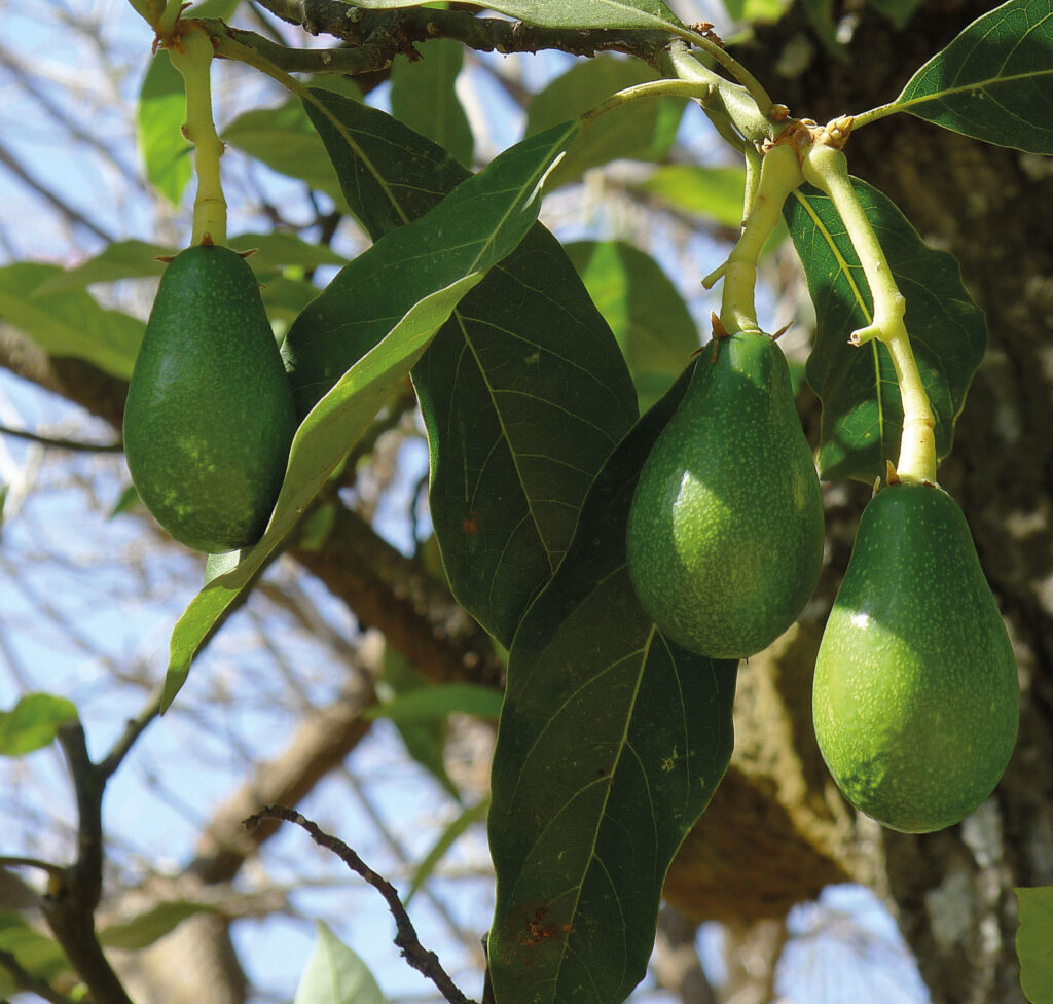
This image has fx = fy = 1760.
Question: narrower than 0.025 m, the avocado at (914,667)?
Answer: No.

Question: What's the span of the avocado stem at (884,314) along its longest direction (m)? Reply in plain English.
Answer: The longest visible dimension of the avocado stem at (884,314) is 0.10 m.

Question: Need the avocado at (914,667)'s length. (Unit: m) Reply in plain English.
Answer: The true length of the avocado at (914,667), not its pixel size, is 0.10 m.

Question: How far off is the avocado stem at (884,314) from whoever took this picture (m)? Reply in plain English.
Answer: From the viewpoint of this photo, the avocado stem at (884,314) is 0.52 m away.

